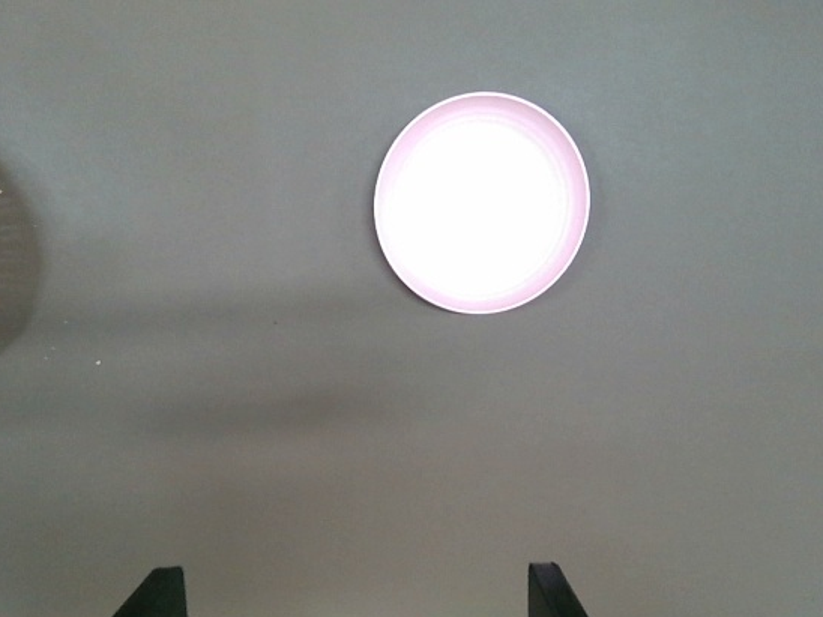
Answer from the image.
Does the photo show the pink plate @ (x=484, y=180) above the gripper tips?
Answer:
yes
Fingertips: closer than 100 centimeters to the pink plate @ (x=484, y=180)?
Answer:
yes
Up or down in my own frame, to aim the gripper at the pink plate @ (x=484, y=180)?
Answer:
up
